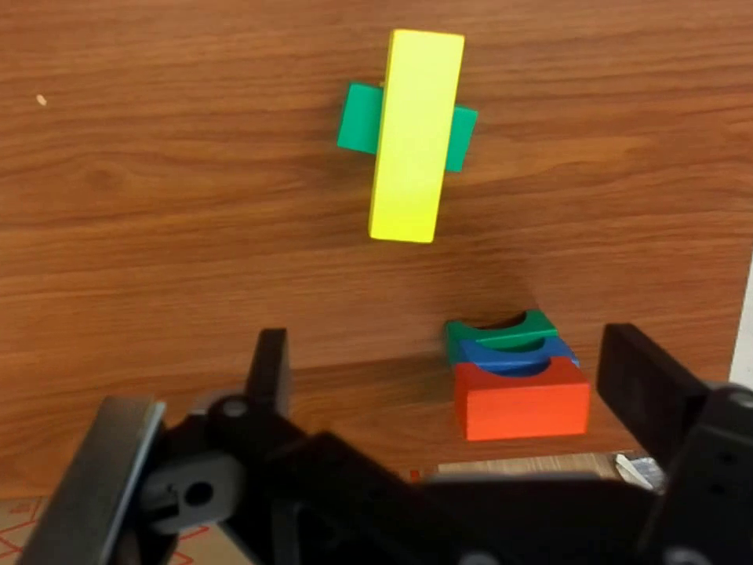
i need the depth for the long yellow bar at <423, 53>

24.4 cm.

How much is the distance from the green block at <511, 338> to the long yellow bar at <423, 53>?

17.8 cm.

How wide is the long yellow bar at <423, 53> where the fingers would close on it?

3.1 cm.

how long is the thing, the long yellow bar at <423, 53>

9.1 cm.

